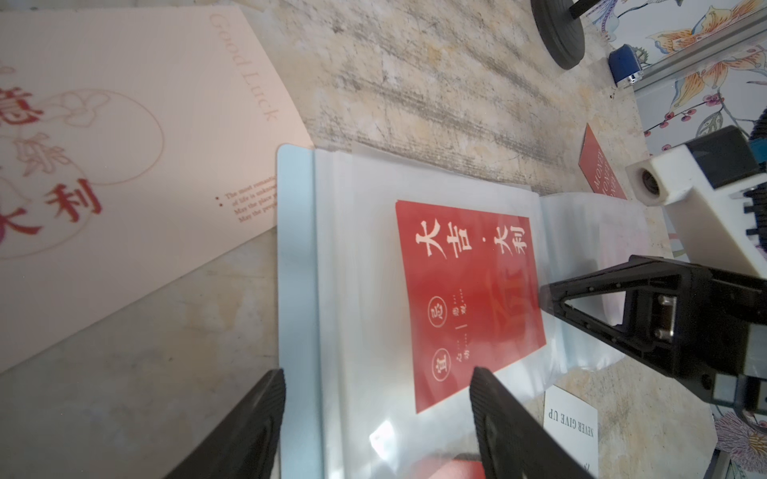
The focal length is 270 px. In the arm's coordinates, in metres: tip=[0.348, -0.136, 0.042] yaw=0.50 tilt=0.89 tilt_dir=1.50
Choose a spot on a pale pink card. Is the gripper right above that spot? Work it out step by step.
Pale pink card: pixel (150, 115)
Where the gripper would land: (345, 370)
Offset right in the picture: about -0.080 m
Offset up in the picture: about 0.089 m
Picture right, in the arm's axes = (cos(yaw), sin(yaw)) = (cos(0.50), sin(0.50)) = (0.878, 0.479)
Picture up, in the arm's axes = (-sin(yaw), cos(yaw)) = (-0.479, 0.878)
Move = offset right * picture right + offset up * picture up = -0.080 * (0.878, 0.479) + 0.089 * (-0.479, 0.878) = (-0.113, 0.040) m
Goal = tip + move = (0.348, -0.136) + (-0.113, 0.040) = (0.235, -0.096) m
Length of the move = sqrt((-0.113)^2 + 0.040^2) = 0.120 m
Lined up (within 0.02 m)? 0.120 >= 0.02, so no
